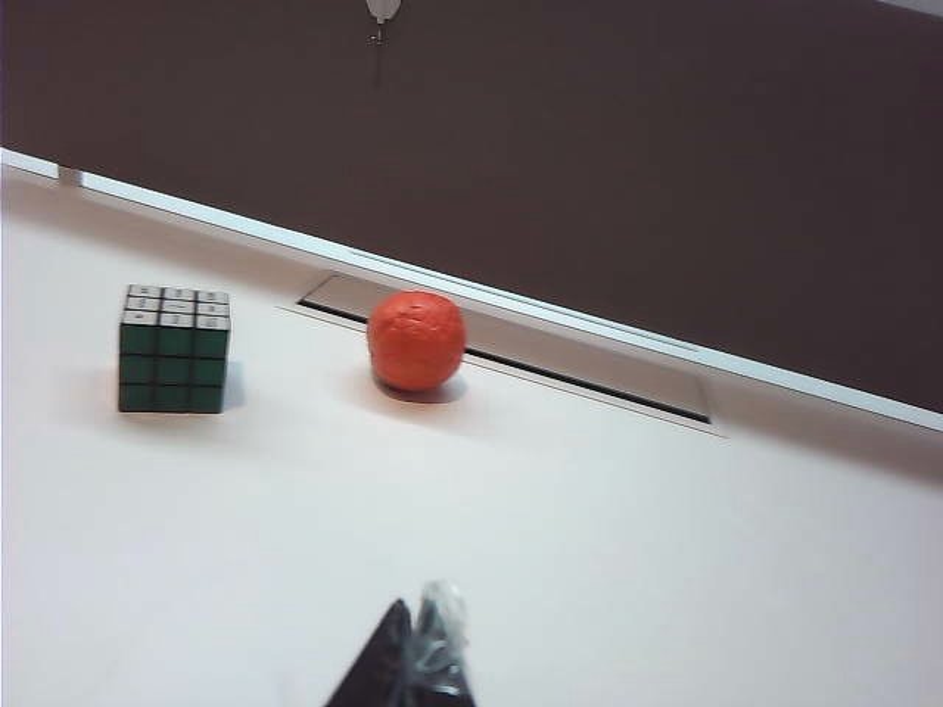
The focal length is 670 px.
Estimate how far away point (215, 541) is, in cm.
31.8
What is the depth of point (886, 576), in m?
0.42
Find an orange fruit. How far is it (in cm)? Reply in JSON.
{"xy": [414, 327], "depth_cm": 45.2}
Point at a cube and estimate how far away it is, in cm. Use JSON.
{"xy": [174, 327], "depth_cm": 37.7}
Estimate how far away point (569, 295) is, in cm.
66.3
